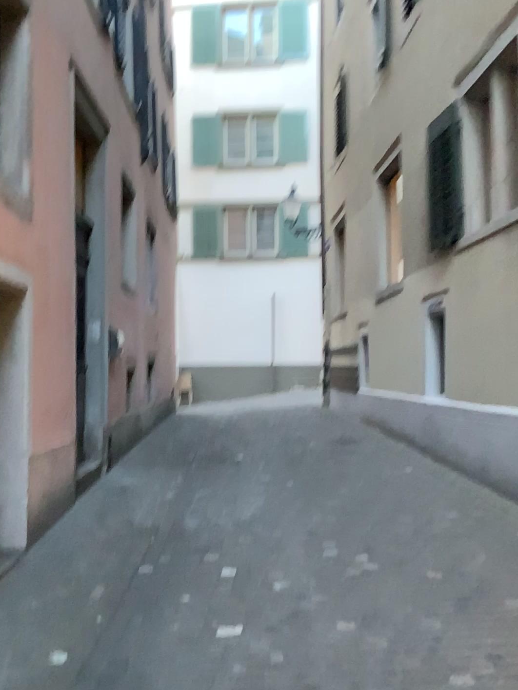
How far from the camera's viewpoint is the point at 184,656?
336 centimetres

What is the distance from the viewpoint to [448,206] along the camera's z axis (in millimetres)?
3275

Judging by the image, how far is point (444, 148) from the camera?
3.22 m

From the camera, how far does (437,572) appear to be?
4.37 metres

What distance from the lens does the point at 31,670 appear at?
3.20 meters

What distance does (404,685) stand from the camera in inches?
120

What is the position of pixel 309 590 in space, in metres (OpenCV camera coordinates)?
(0.27, 1.31, 4.15)

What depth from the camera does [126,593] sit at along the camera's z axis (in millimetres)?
4188

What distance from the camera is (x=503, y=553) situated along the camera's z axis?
4688 millimetres

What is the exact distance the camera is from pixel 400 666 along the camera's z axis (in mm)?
3201
